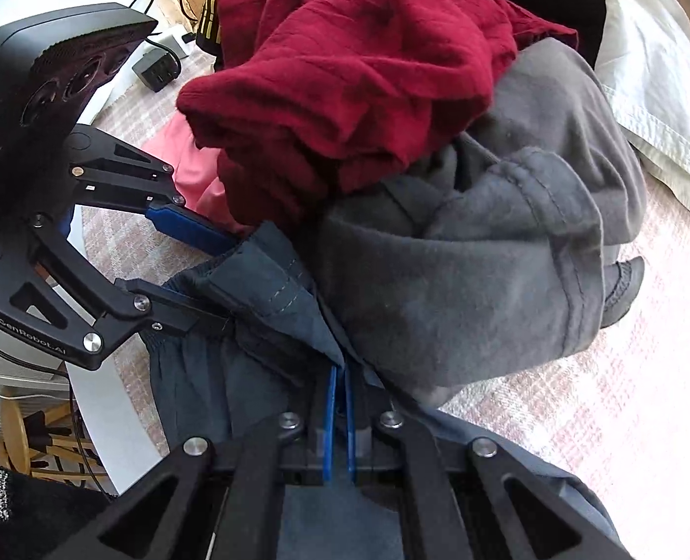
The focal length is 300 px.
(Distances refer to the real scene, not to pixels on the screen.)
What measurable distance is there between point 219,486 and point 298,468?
0.022 meters

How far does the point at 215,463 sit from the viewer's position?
6.3cm

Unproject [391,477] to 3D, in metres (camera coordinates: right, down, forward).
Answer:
(0.013, 0.052, 0.066)

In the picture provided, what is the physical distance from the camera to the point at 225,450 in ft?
0.222

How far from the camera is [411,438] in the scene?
0.072 m

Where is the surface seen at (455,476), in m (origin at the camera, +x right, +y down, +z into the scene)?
(0.029, 0.050, 0.062)

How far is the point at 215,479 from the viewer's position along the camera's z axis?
0.060 metres

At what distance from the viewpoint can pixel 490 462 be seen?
0.191ft

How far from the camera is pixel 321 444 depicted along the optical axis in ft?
0.239

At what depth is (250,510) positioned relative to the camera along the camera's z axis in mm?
46

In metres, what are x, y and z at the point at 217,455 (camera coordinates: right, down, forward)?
(-0.034, 0.047, 0.065)

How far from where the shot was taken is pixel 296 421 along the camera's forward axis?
0.079 metres

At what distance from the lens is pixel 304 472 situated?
6.6cm
